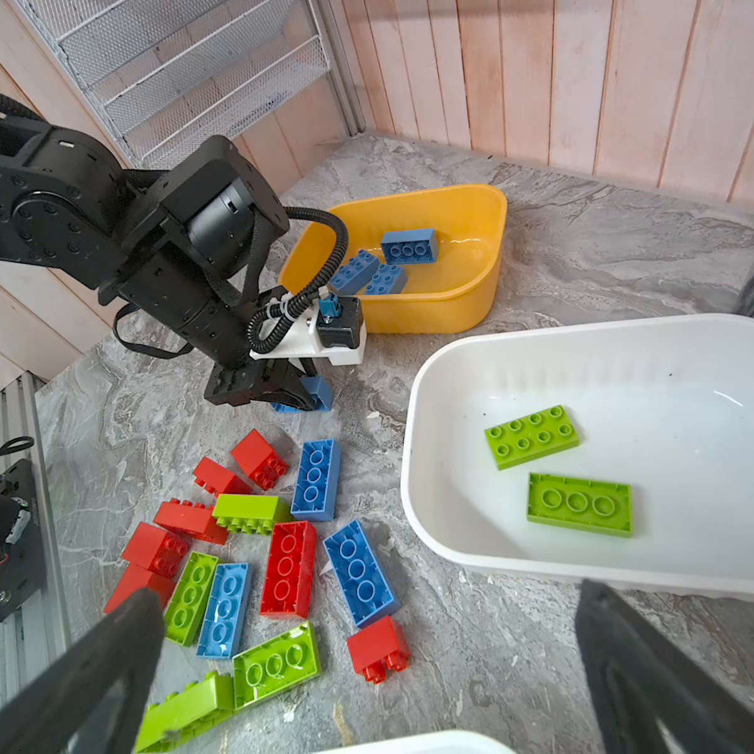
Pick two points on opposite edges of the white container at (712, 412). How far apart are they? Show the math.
Physical size ≈ 17.1 cm
Edge pixels: (647, 589), (670, 317)
Size in the image = √((670 - 647)² + (589 - 317)²) = 273 px
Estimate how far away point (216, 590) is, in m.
0.350
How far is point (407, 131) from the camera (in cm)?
75.6
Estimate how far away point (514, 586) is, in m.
0.287
